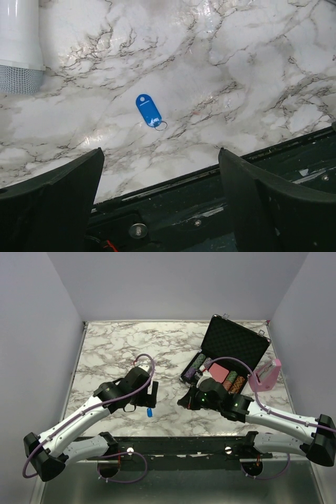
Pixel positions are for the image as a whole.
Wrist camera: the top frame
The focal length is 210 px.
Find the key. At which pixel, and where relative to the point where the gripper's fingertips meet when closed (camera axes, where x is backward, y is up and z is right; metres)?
[148,110], offset (-0.132, 0.043, -0.022)

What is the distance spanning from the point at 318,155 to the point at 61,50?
42.5cm

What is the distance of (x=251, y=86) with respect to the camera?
294 millimetres

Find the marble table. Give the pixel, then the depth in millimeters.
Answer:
(236, 63), 281 millimeters

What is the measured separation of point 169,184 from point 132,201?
2.57 inches

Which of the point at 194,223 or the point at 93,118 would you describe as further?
the point at 194,223

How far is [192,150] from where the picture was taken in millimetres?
312

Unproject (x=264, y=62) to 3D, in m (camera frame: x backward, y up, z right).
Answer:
(-0.286, 0.093, 0.134)

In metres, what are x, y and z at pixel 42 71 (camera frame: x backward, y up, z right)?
(-0.228, 0.064, -0.142)

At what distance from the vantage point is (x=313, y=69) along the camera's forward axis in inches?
11.82

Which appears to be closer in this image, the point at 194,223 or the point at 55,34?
the point at 55,34

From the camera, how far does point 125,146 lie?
294 millimetres

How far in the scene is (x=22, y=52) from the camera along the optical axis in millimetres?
203

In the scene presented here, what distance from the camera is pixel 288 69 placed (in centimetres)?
29.4

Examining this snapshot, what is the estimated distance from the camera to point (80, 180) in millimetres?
112

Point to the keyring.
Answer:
(161, 125)

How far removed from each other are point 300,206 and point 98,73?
25.5 centimetres

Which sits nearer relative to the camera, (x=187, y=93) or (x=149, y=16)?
(x=149, y=16)

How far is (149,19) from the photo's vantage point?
0.25 m

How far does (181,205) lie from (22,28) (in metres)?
0.31
